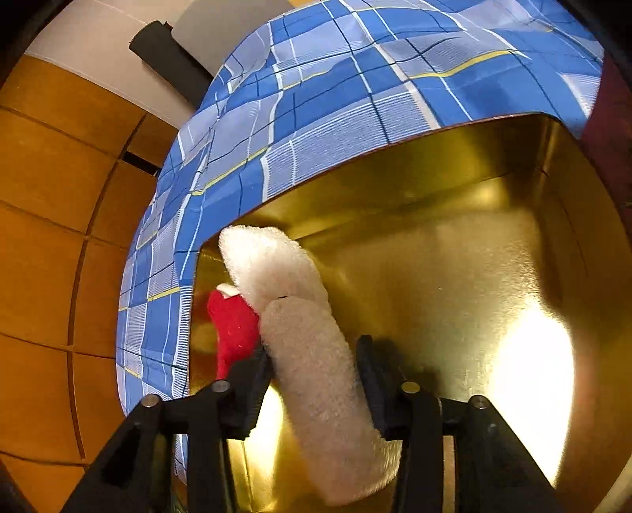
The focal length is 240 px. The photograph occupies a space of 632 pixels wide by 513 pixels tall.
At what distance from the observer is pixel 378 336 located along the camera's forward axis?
0.473 ft

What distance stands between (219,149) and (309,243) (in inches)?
10.97

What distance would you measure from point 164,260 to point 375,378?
1.358 ft

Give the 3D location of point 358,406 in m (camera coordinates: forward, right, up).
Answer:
(0.083, 0.017, -0.050)

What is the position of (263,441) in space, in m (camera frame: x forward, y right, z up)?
(0.168, -0.043, -0.140)

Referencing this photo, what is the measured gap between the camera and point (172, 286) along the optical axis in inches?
12.86

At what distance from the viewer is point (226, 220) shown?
0.889 ft

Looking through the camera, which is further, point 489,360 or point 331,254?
point 331,254

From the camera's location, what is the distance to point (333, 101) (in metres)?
0.219

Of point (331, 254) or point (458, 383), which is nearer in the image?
point (458, 383)

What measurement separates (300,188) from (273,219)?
37 mm

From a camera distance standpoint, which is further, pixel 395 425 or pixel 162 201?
pixel 162 201

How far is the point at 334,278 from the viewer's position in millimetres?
171

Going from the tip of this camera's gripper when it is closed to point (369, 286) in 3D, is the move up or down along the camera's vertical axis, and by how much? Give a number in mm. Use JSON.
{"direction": "up", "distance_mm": 30}

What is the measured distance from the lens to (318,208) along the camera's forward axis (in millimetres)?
161

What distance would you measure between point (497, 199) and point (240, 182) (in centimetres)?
26.6

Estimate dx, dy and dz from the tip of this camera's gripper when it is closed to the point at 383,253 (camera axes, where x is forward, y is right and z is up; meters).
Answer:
(0.025, 0.044, 0.051)

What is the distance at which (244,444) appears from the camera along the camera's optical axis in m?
0.176

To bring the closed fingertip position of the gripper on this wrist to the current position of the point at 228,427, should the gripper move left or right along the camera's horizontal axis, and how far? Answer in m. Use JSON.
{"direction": "left", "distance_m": 0.027}

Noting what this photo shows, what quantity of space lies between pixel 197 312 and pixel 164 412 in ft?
0.430

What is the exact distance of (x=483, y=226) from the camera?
0.389 ft

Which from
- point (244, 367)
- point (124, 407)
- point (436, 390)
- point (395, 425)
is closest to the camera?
point (395, 425)

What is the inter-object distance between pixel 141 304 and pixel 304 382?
48.3 centimetres

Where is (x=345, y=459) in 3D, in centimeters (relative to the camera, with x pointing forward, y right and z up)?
(7.0, 1.1, -6.7)

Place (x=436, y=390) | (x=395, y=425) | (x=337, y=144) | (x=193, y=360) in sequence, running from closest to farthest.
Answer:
(x=395, y=425) → (x=436, y=390) → (x=193, y=360) → (x=337, y=144)

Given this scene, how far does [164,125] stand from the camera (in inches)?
36.31

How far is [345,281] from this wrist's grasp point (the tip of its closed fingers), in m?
0.053
